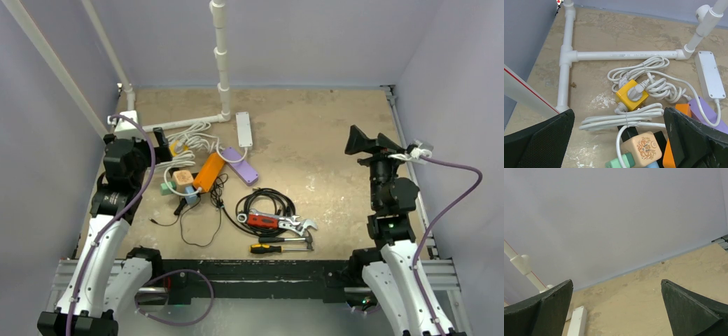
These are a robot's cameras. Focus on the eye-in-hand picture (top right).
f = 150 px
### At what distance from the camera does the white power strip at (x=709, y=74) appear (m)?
It's about 0.414 metres away.

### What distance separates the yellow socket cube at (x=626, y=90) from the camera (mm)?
It's 352 millimetres away.

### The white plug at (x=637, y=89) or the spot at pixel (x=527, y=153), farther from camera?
Looks like the white plug at (x=637, y=89).

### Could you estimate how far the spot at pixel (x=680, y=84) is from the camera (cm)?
Its depth is about 43.2 centimetres.

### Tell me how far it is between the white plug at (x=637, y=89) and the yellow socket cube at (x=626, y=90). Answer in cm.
3.3 centimetres or so.

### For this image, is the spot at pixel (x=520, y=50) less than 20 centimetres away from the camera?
nope

